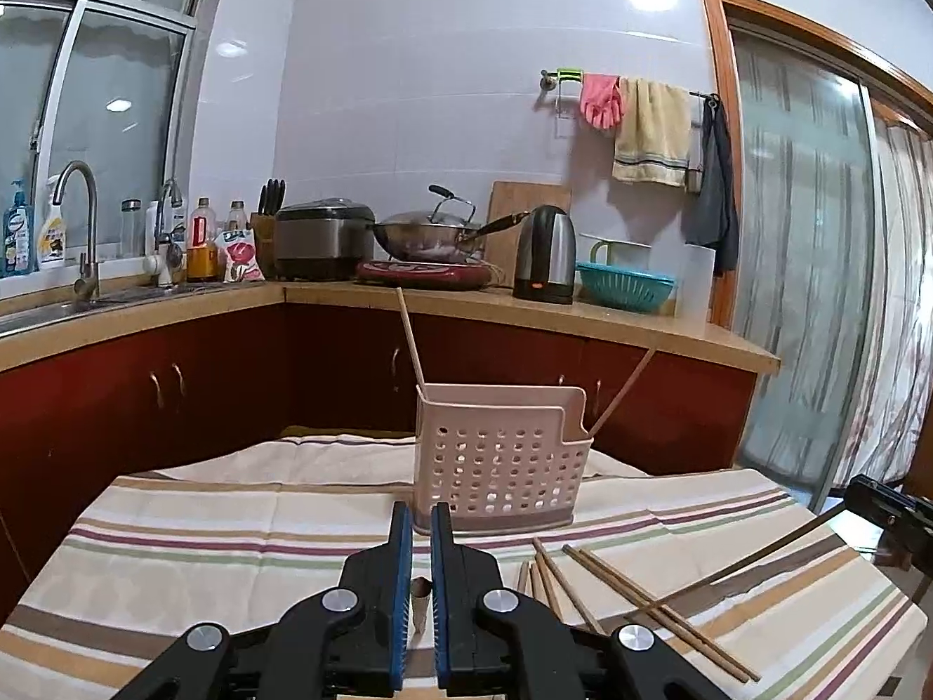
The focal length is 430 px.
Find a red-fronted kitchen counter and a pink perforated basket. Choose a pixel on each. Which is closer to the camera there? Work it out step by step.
Red-fronted kitchen counter: pixel (562, 312), depth ~ 80.9 cm
Pink perforated basket: pixel (499, 470), depth ~ 41.4 cm
Depths: 41.4 < 80.9
Closer to the camera: pink perforated basket
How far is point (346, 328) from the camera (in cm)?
97.5
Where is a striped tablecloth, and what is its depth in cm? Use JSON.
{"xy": [197, 561], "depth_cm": 35.6}
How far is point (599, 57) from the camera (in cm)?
96.5
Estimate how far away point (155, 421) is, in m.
0.709
